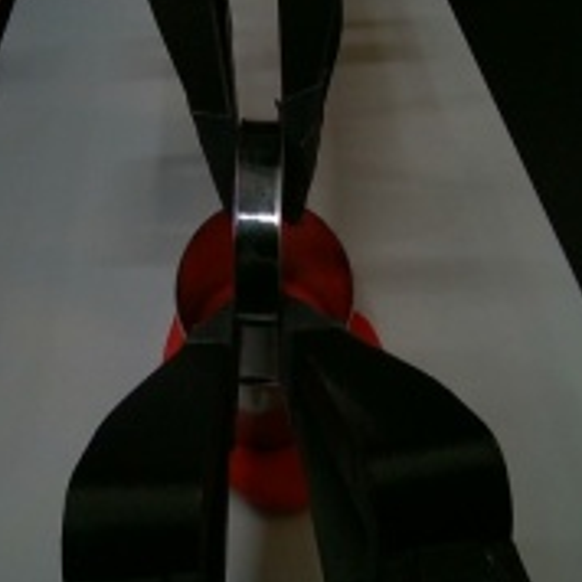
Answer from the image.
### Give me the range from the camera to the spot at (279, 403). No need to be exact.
15 cm

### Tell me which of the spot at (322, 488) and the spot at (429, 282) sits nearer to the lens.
the spot at (322, 488)

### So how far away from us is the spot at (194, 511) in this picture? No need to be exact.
7 cm

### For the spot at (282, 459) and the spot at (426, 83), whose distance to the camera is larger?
the spot at (426, 83)

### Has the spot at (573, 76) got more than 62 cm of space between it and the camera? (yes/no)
no

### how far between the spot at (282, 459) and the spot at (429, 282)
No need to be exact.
8 cm

